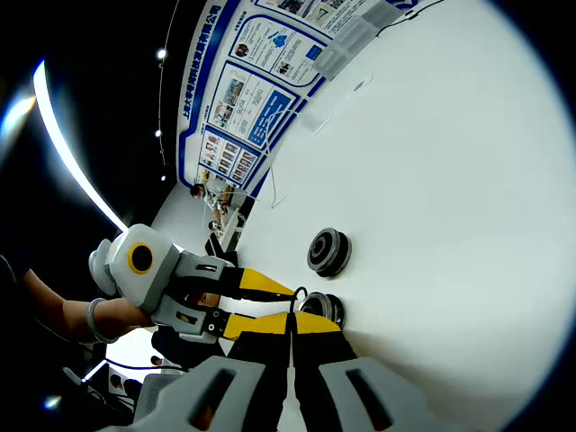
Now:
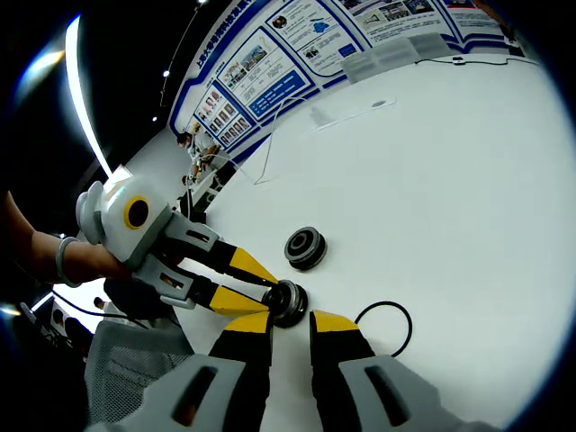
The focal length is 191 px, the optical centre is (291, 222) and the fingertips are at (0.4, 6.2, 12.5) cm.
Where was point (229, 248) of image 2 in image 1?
[236, 271]
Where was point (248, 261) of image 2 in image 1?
[259, 279]
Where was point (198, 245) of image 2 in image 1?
[208, 276]
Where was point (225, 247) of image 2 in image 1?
[233, 271]
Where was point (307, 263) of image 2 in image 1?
[333, 267]
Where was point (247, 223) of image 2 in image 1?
[271, 248]
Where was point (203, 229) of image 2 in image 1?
[211, 260]
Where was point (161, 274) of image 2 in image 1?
[177, 312]
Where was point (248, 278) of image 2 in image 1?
[263, 297]
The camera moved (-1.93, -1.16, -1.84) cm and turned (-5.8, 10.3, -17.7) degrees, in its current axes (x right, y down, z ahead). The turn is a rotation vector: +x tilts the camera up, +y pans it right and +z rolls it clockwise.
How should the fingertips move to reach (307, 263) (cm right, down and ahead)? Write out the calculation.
In image 1: (333, 267)
Lens distortion: small
Without the rotation = (333, 267) rotated by (5.8, -10.3, 17.7) degrees = (286, 252)
Disparity in x = 286 - 307 = -21 px
Pixels from centre = 286 - 291 = -5 px
Depth = (focal length * move right - pixels from centre * move ahead) / disparity = (191 * (-1.93) - (-5) * (-1.84)) / (-21) = (-368.63 - 9.2) / (-21) = -377.83 / (-21) = 18.0 cm
Right of the camera = (x - centre x) * depth / focal length = (307 - 291) * 18.0 / 191 = 1.5 cm
Down from the camera = (y - centre y) * depth / focal length = (263 - 222) * 18.0 / 191 = 3.9 cm
From the fingertips = (right, down, depth) - fingertips = (1.5, 3.9, 18.0) - (0.4, 6.2, 12.5) = (1.1, -2.3, 5.5) cm
Would the fingertips close on that exact spot? no
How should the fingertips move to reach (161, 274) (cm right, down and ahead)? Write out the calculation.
In image 1: (177, 312)
Lens distortion: too large to triangulate
Depth: about 13.6 cm
Right of the camera: about -11.5 cm
Down from the camera: about 4.6 cm
From the fingertips = (right, down, depth) - fingertips = (-11.5, 4.6, 13.6) - (0.4, 6.2, 12.5) = (-11.9, -1.6, 1.1) cm
Would the fingertips close on that exact spot? no
